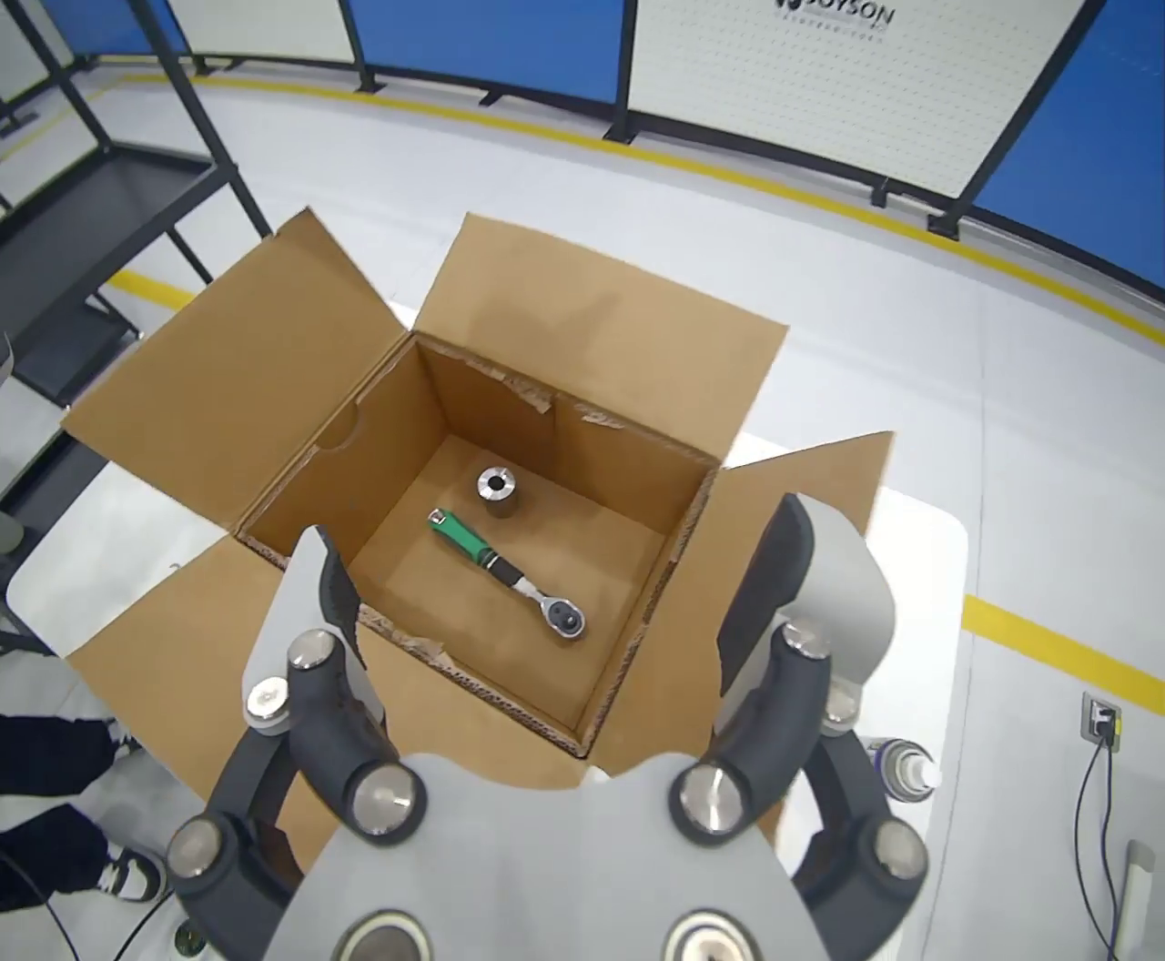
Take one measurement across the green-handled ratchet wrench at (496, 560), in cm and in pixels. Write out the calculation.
True size ~ 19.9 cm
Edge pixels: (434, 509), (582, 632)
Apparent size = sqrt((582 - 434)**2 + (632 - 509)**2) = 192 px
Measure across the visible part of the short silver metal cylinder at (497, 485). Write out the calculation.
True size ~ 5.5 cm
Edge pixels: (497, 466), (497, 517)
Apparent size = 517 - 466 = 51 px
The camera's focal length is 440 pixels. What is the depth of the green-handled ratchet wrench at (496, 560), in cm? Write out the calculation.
Distance = focal length * true size / apparent size = 440 * 19.9 / 192 = 45.6 cm
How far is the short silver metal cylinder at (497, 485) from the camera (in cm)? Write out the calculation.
Distance = focal length * true size / apparent size = 440 * 5.5 / 51 = 47.5 cm
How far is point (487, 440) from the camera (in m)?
0.514
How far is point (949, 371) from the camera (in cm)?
140.5
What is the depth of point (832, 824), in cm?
7.5
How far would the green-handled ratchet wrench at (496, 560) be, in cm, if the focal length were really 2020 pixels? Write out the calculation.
Distance = focal length * true size / apparent size = 2020 * 19.9 / 192 = 209.4 cm
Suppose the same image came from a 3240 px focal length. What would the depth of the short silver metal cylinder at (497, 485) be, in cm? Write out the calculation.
Distance = focal length * true size / apparent size = 3240 * 5.5 / 51 = 349.4 cm
